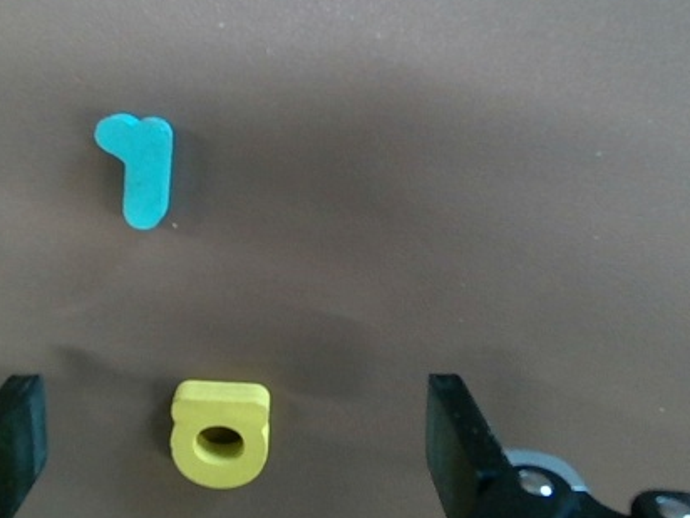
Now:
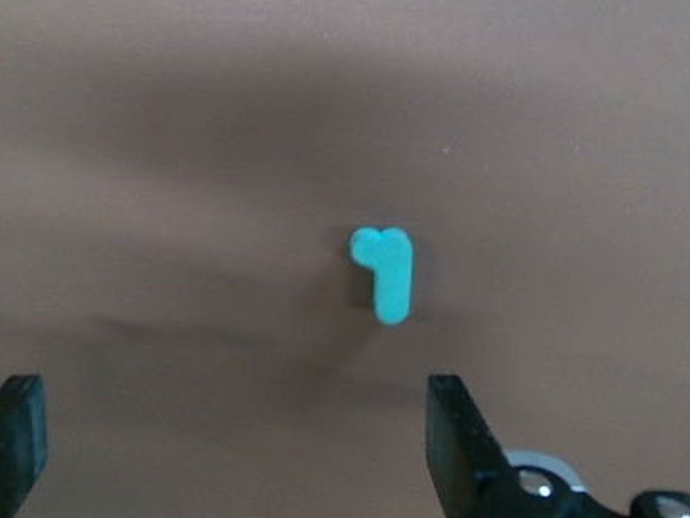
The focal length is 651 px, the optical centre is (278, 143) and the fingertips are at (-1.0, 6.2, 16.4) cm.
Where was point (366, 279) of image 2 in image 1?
[119, 173]
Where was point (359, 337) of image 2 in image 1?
[112, 247]
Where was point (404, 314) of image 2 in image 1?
[158, 218]
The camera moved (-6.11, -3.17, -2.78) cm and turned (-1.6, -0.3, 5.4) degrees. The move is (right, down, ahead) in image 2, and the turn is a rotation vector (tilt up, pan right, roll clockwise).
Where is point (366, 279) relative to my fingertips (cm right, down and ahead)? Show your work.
Match in image 1: (119, 173)
Lens distortion: small
With the camera's turn undone = (119, 173) rotated by (1.6, 0.3, -5.4) degrees = (125, 169)
Shift in x = 125 − 366 = -241 px
Pixels from centre = 125 − 278 = -153 px
Depth = (focal length × move right − pixels from centre × move ahead) / shift = (651 × (-6.11) − (-153) × (-2.78)) / (-241) = (-3977.61 − 425.34) / (-241) = -4402.95 / (-241) = 18.3 cm
Right of the camera = (x − centre x) × depth / focal length = (366 − 278) × 18.3 / 651 = 2.5 cm
Down from the camera = (y − centre y) × depth / focal length = (279 − 143) × 18.3 / 651 = 3.8 cm
From the fingertips = (right, down, depth) − fingertips = (2.5, 3.8, 18.3) − (-1.0, 6.2, 16.4) = (3.5, -2.4, 1.9) cm
Between the fingers? no
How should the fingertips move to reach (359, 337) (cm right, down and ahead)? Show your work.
Match in image 1: (112, 247)
Lens distortion: small
With the camera's turn undone = (112, 247) rotated by (1.6, 0.3, -5.4) degrees = (126, 243)
Shift in x = 126 − 359 = -233 px
Pixels from centre = 126 − 278 = -152 px
Depth = (focal length × move right − pixels from centre × move ahead) / shift = (651 × (-6.11) − (-152) × (-2.78)) / (-233) = (-3977.61 − 422.56) / (-233) = -4400.17 / (-233) = 18.9 cm
Right of the camera = (x − centre x) × depth / focal length = (359 − 278) × 18.9 / 651 = 2.4 cm
Down from the camera = (y − centre y) × depth / focal length = (337 − 143) × 18.9 / 651 = 5.6 cm
From the fingertips = (right, down, depth) − fingertips = (2.4, 5.6, 18.9) − (-1.0, 6.2, 16.4) = (3.4, -0.6, 2.5) cm
Between the fingers? no
